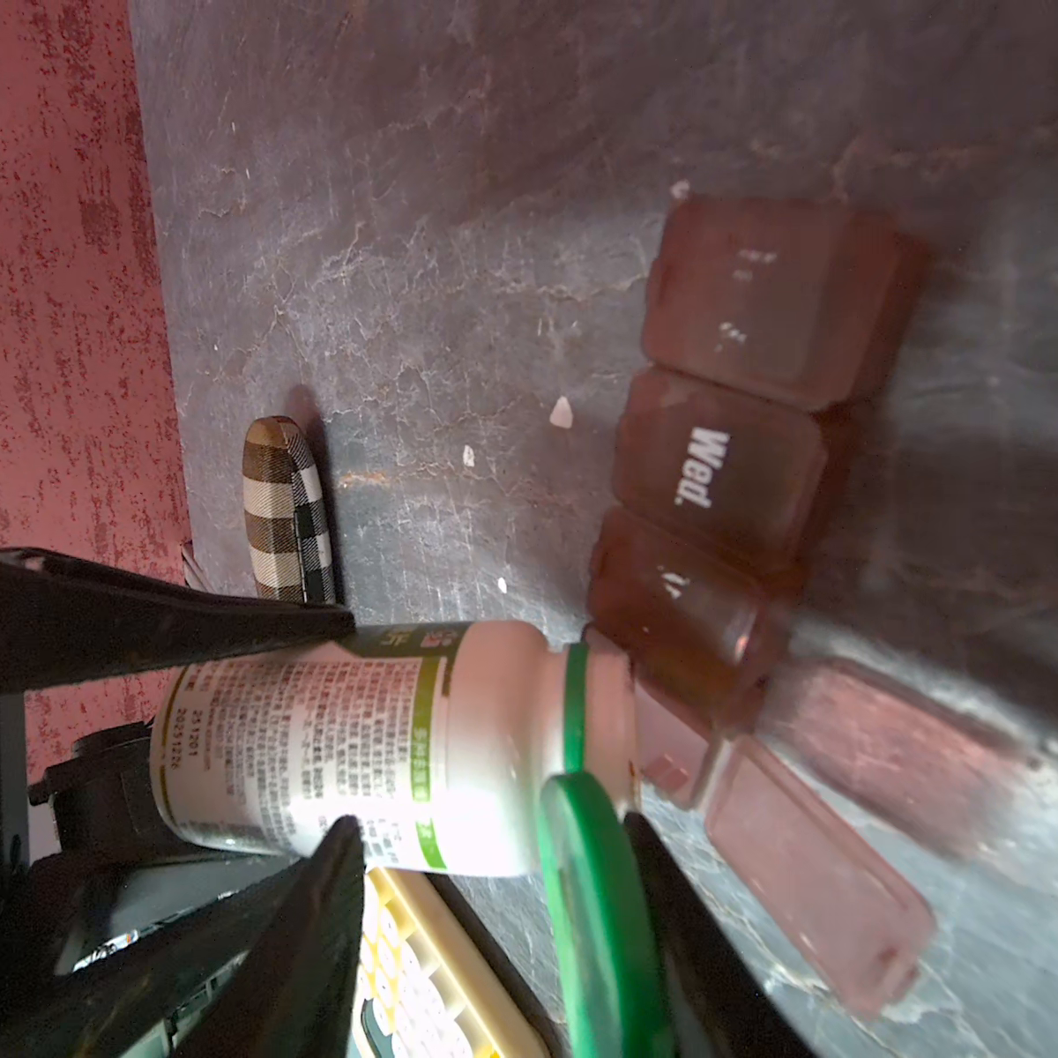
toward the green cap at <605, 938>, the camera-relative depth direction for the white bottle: closer
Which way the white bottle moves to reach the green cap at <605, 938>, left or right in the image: right.
